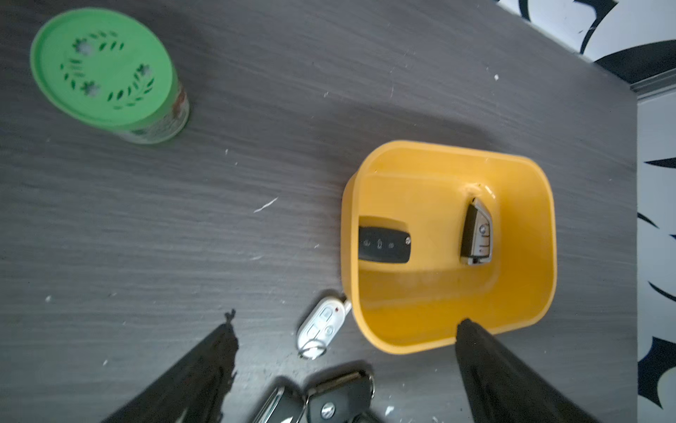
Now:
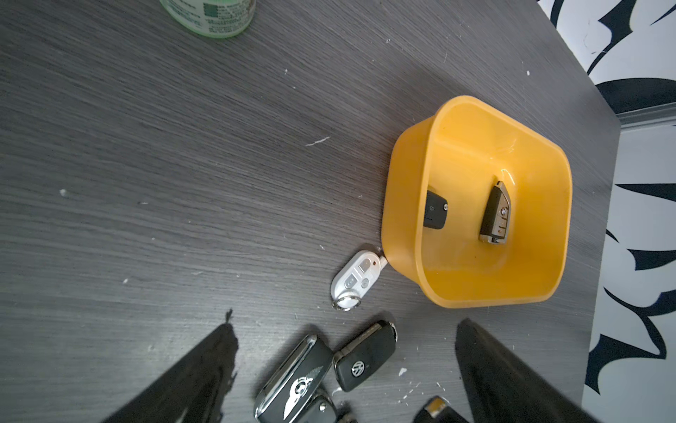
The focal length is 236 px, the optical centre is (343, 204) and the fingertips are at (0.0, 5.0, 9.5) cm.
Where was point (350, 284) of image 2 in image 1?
[313, 334]
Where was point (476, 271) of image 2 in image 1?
[462, 296]
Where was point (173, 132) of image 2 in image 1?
[131, 229]
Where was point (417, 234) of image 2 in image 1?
[353, 285]
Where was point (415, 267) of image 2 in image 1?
[357, 317]
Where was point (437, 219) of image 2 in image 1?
[401, 254]
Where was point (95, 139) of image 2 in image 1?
[69, 251]
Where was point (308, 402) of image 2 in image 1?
out of view
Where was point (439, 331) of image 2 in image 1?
[429, 363]
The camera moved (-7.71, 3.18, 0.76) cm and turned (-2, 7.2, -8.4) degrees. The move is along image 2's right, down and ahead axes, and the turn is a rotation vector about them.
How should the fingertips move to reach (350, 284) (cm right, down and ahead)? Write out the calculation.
Match in image 1: (313, 334)
Lens distortion: small
With the camera's turn undone = (313, 334) rotated by (2, -7.2, 8.4) degrees = (265, 319)
Disparity in x = 265 - 350 = -85 px
Pixels from centre = 265 - 343 = -78 px
Depth = (focal length * move right - pixels from centre * move ahead) / disparity = (236 * (-7.71) - (-78) * 0.76) / (-85) = (-1819.56 - (-59.28)) / (-85) = -1760.28 / (-85) = 20.7 cm
Right of the camera ≈ 0.7 cm
Down from the camera ≈ 6.6 cm
From the fingertips = (right, down, depth) - fingertips = (0.7, 6.6, 20.7) - (0.0, 5.0, 9.5) = (0.7, 1.6, 11.2) cm
Would closing now pinch that exact spot? no
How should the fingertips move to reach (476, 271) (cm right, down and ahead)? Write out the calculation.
Match in image 1: (462, 296)
Lens distortion: small
With the camera's turn undone = (462, 296) rotated by (2, -7.2, 8.4) degrees = (413, 296)
Disparity in x = 413 - 476 = -63 px
Pixels from centre = 413 - 343 = 70 px
Depth = (focal length * move right - pixels from centre * move ahead) / disparity = (236 * (-7.71) - 70 * 0.76) / (-63) = (-1819.56 - 53.2) / (-63) = -1872.76 / (-63) = 29.7 cm
Right of the camera ≈ 16.8 cm
Down from the camera ≈ 7.9 cm
From the fingertips = (right, down, depth) - fingertips = (16.8, 7.9, 29.7) - (0.0, 5.0, 9.5) = (16.8, 2.9, 20.2) cm
Would closing now pinch that exact spot? no
